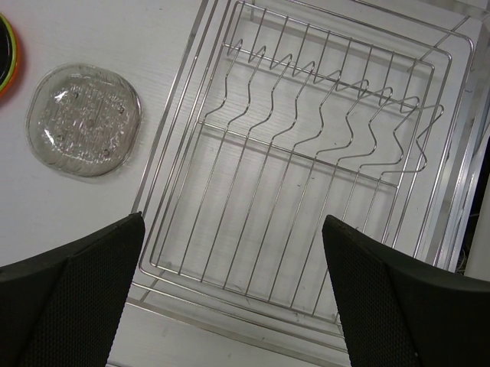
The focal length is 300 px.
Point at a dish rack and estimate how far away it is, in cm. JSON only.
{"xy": [314, 111], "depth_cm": 41.2}
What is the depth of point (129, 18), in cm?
41.3
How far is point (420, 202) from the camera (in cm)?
41.3
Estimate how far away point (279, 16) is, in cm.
41.4
